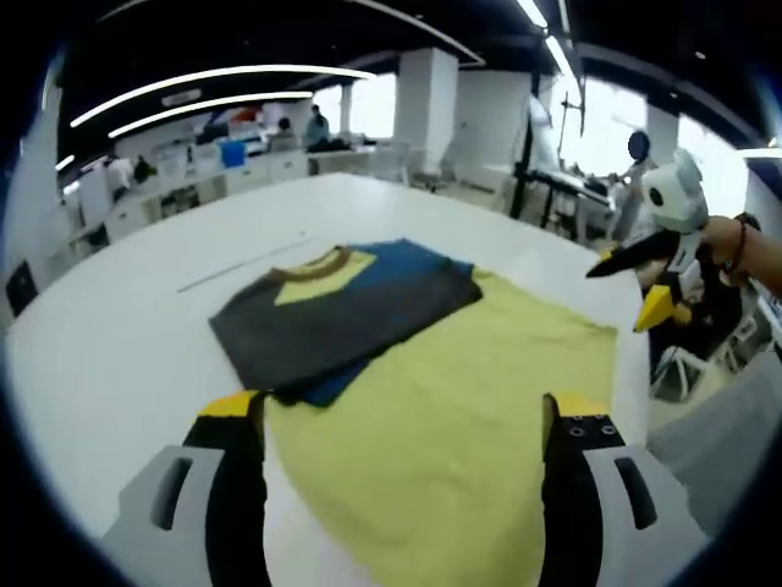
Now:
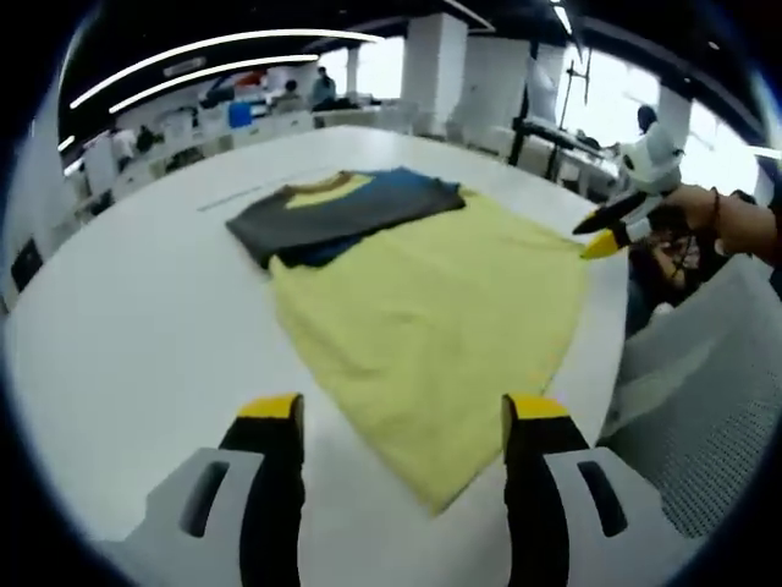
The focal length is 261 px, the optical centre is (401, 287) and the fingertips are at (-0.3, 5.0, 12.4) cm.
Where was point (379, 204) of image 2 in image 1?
[385, 304]
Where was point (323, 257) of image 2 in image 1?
[325, 393]
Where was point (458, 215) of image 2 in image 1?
[477, 311]
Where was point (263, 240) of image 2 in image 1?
[251, 360]
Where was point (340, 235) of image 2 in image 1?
[342, 359]
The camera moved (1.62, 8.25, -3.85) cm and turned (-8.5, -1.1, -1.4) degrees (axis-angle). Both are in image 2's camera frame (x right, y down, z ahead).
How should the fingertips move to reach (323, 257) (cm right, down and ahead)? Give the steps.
Same point in image 1: (325, 393)
Lens distortion: too large to triangulate
Depth by eye ≈ 23.6 cm
Right of the camera ≈ -7.3 cm
Down from the camera ≈ -2.8 cm
From the fingertips = (right, down, depth) − fingertips = (-7.3, -2.8, 23.6) − (-0.3, 5.0, 12.4) = (-7.0, -7.8, 11.2) cm
Would the fingertips close on that exact spot? no
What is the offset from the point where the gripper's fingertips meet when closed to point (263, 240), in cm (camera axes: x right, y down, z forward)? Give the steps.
Same point in image 1: (251, 360)
Lens distortion: too large to triangulate
Depth by eye ≈ 24.9 cm
Right of the camera ≈ -14.8 cm
Down from the camera ≈ -5.0 cm
From the fingertips = (right, down, depth) − fingertips = (-14.8, -5.0, 24.9) − (-0.3, 5.0, 12.4) = (-14.5, -10.0, 12.5) cm
Would the fingertips close on that exact spot? no
